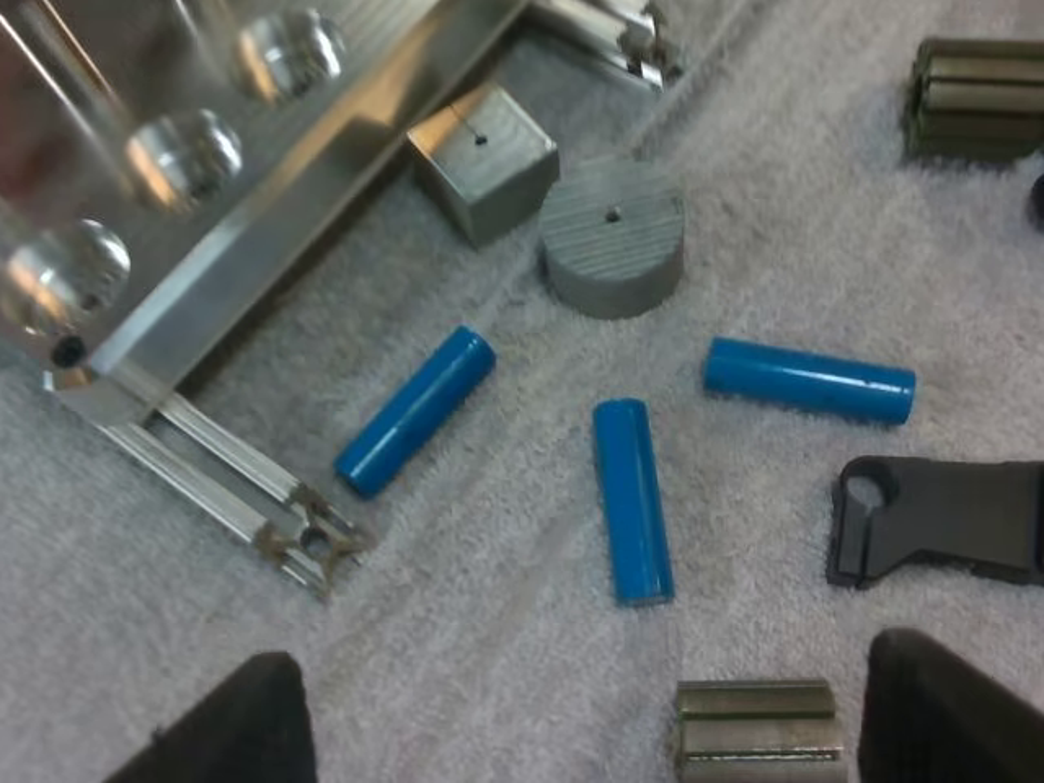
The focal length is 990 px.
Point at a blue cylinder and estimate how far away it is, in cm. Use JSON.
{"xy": [462, 362], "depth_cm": 33.4}
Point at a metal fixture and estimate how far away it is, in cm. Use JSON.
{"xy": [752, 733], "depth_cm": 25.9}
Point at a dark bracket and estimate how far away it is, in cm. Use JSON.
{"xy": [940, 513], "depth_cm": 30.0}
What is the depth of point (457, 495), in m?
0.330
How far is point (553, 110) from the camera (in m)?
0.393
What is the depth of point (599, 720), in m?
0.297
